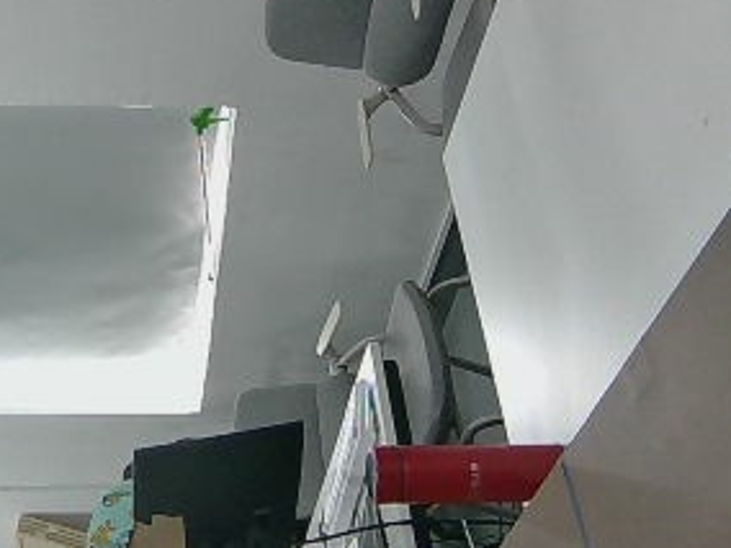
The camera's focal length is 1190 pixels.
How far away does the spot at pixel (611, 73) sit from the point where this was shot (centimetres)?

I'd estimate 128.3 centimetres.

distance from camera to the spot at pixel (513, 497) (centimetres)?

Roughly 141.5 centimetres from the viewpoint.

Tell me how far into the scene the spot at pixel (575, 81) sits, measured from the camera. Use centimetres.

Roughly 137.1 centimetres.

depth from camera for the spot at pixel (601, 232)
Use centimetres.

The depth is 132.5 centimetres.

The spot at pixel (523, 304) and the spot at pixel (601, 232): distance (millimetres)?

Close to 249 millimetres.

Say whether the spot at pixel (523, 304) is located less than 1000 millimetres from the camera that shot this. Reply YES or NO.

NO

